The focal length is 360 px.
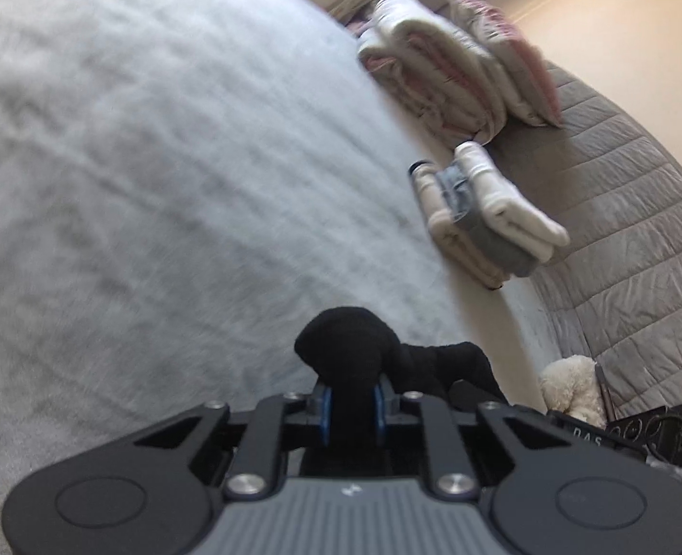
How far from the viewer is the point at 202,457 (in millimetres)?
69

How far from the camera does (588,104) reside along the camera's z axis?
3.273ft

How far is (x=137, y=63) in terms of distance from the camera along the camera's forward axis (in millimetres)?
231

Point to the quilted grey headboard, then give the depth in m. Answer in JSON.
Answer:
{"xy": [643, 226], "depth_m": 0.729}

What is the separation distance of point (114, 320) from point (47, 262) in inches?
1.70

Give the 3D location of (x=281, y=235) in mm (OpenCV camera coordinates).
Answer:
(-43, -30, 255)

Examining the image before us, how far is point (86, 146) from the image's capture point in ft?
0.530

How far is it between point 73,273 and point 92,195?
0.050 meters

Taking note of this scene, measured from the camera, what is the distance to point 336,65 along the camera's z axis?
0.701 meters

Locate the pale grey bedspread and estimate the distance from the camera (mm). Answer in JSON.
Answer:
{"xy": [164, 173], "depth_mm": 200}

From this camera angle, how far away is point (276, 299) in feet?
0.714

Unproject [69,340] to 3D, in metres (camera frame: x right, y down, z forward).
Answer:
(-0.112, 0.024, 0.114)

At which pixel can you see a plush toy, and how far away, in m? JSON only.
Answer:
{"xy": [571, 384], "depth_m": 0.540}

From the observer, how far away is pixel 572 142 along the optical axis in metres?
0.980

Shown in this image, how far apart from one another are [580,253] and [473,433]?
3.159 ft

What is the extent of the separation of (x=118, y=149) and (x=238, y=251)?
10.4 centimetres

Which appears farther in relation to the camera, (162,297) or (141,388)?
(162,297)

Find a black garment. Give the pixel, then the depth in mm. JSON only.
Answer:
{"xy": [351, 346], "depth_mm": 149}

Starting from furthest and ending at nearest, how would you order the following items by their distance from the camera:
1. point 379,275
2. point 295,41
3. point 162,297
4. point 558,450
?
1. point 295,41
2. point 379,275
3. point 162,297
4. point 558,450

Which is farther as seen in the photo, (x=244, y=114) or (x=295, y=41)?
(x=295, y=41)

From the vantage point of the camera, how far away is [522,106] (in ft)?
3.352
